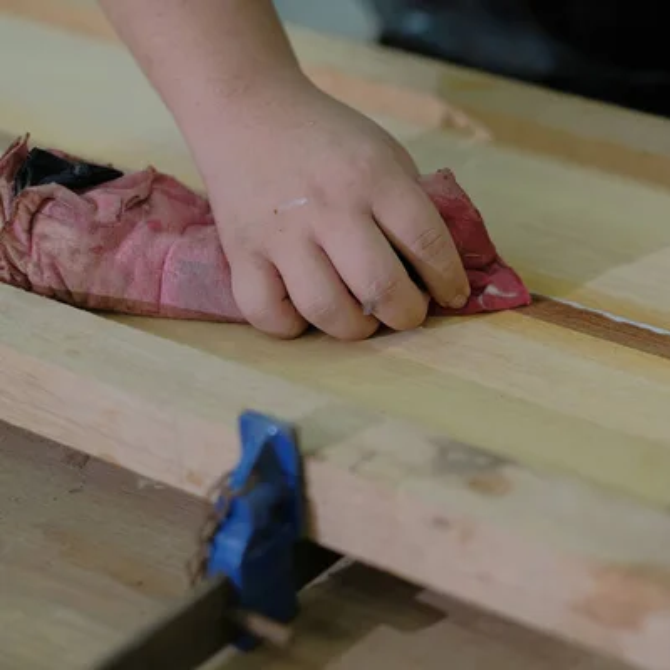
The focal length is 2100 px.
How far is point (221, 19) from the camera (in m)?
1.244
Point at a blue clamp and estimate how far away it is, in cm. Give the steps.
Position in the image: (262, 523)
Opposite edges: (253, 647), (267, 416)
Span in the image = sqrt((267 - 253)^2 + (647 - 416)^2) = 231 px
Real span ≈ 12.0 cm
Depth = focal length * real span / span in the image = 2100 * 12.0 / 231 = 109.1 cm
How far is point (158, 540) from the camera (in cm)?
119.2
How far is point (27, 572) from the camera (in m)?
1.162
